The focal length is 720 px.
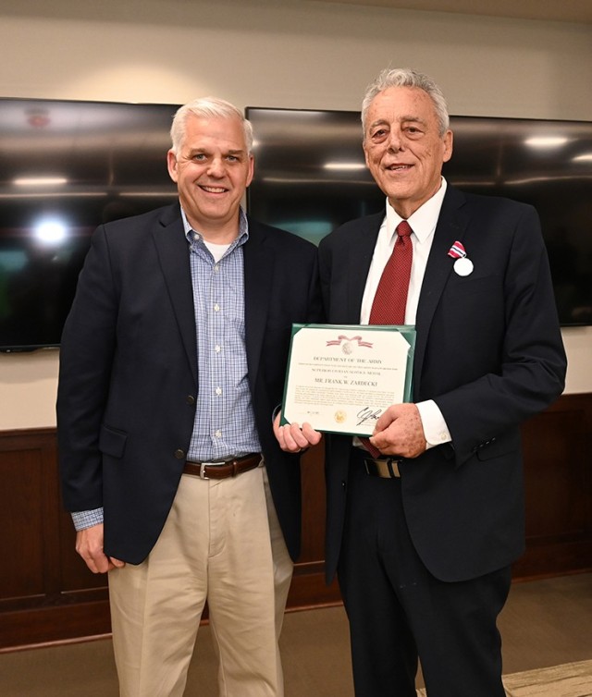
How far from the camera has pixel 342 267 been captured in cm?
188

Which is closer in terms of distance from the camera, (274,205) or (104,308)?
(104,308)

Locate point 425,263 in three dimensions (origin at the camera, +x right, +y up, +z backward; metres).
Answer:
(0.31, 0.20, -1.73)

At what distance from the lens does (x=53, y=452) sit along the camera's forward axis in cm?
290

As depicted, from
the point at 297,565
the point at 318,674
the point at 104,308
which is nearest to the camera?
the point at 104,308

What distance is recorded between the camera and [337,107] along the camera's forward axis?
10.2 ft

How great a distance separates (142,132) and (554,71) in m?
1.92

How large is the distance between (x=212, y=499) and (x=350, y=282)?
647 mm

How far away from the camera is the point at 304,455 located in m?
3.16

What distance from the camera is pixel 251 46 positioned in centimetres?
298

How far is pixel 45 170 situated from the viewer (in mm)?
2752

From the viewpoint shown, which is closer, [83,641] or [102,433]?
[102,433]

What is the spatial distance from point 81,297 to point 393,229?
797 mm

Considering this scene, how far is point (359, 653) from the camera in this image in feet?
6.07

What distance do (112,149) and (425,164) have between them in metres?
1.52

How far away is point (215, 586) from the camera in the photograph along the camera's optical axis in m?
1.86

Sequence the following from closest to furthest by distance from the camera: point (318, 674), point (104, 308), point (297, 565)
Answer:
1. point (104, 308)
2. point (318, 674)
3. point (297, 565)

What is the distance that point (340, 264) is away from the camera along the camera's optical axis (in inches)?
74.3

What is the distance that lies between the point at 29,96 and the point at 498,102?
6.62ft

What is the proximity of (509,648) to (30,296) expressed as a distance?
7.60 feet

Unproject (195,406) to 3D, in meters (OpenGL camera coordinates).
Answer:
(-0.24, -0.14, -1.74)

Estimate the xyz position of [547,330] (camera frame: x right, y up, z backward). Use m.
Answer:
(0.58, 0.04, -1.66)

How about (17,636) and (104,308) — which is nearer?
(104,308)
